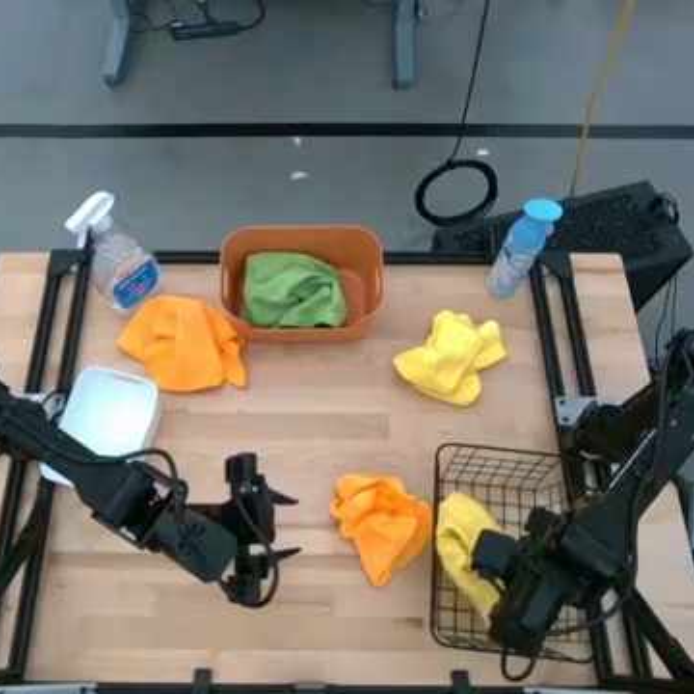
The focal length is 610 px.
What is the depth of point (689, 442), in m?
0.62
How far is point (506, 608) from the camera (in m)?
0.67
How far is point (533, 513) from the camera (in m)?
0.83
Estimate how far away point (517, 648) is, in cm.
74.1
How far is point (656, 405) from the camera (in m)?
0.77
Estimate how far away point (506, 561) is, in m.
0.77
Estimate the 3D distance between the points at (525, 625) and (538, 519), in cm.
20.4
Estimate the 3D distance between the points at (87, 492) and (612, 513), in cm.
54.8
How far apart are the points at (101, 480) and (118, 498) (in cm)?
2.6
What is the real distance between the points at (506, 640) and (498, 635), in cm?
1.0
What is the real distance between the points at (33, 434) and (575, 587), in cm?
59.7
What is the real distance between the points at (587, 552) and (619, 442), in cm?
30.9
